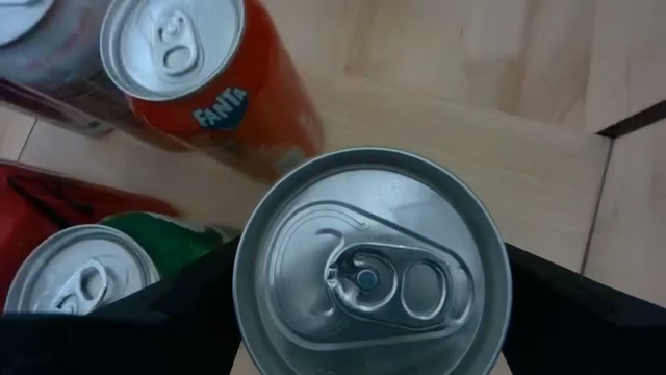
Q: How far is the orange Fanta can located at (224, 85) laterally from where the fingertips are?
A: 55 millimetres to the left, approximately.
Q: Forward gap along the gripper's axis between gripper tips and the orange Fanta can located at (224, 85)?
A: Approx. 43 millimetres.
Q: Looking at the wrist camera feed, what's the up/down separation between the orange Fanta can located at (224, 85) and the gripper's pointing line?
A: Approximately 49 millimetres up.
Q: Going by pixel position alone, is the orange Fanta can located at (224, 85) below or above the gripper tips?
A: The orange Fanta can located at (224, 85) appears above the gripper tips in the picture.
